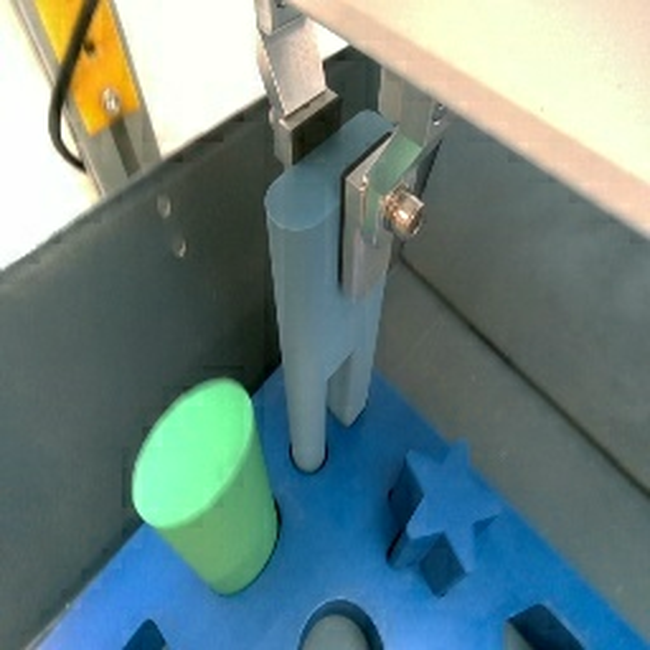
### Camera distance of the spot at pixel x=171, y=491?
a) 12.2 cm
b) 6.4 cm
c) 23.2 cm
a)

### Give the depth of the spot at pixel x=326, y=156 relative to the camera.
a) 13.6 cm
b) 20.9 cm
a)

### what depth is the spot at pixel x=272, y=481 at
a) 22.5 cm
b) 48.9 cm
a)

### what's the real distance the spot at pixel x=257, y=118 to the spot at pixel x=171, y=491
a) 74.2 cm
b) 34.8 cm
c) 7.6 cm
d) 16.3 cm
d)

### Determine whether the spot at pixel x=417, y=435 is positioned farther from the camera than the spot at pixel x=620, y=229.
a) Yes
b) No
b)

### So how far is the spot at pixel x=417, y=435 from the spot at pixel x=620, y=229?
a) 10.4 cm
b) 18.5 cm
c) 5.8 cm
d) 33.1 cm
b)

